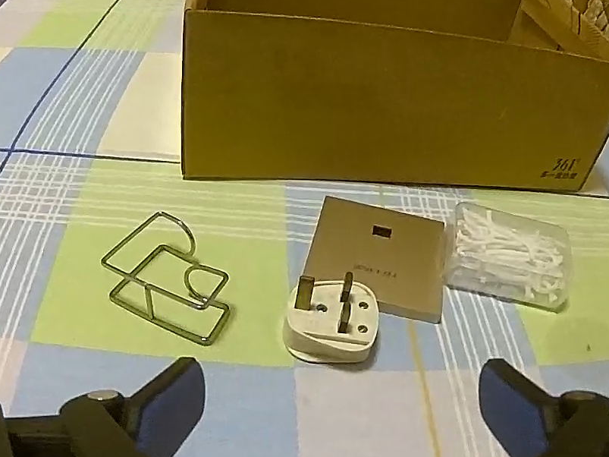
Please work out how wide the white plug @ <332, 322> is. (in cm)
5.1 centimetres
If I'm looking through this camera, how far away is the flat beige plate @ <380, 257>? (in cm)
35.9 centimetres
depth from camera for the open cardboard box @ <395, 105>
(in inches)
14.9 inches
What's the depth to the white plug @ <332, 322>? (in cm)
29.9 centimetres
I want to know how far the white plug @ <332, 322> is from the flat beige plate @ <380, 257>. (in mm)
74 millimetres
